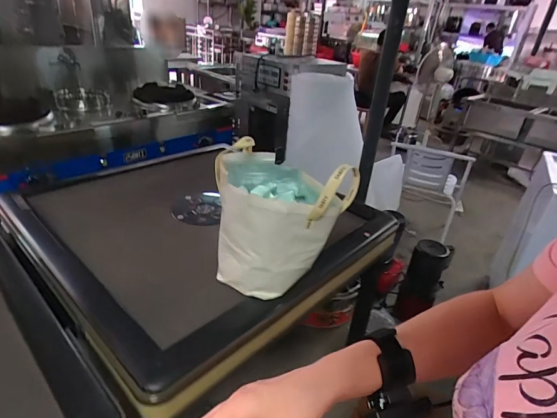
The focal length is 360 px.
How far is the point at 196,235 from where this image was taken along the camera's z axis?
1107mm

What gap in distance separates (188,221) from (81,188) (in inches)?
16.86

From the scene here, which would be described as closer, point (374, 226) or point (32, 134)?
point (374, 226)

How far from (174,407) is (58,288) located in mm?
406

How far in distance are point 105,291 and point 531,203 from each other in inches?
67.82

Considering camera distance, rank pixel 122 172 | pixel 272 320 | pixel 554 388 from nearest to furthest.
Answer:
pixel 554 388 < pixel 272 320 < pixel 122 172

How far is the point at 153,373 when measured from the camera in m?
0.66

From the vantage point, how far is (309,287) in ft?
2.98

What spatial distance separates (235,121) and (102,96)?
3.350 feet

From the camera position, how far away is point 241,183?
0.97 m

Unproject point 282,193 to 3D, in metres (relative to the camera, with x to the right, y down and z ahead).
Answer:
(0.011, -0.045, 0.998)

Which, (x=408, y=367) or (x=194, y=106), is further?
(x=194, y=106)

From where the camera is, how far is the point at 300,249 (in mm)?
830

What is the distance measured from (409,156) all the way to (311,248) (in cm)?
194.6

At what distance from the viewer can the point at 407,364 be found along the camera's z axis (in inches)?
13.67

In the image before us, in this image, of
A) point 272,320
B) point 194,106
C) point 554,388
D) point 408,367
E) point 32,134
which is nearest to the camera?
point 554,388

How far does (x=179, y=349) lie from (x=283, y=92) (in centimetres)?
187.6

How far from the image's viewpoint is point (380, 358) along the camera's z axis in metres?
0.35

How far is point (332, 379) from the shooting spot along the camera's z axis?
0.33 metres

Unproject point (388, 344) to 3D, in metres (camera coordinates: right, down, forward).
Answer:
(0.108, 0.133, 0.350)

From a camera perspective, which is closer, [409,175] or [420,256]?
[420,256]

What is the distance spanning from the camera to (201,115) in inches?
88.90

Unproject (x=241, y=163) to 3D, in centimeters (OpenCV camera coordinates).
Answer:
(-9.4, -11.6, 91.3)
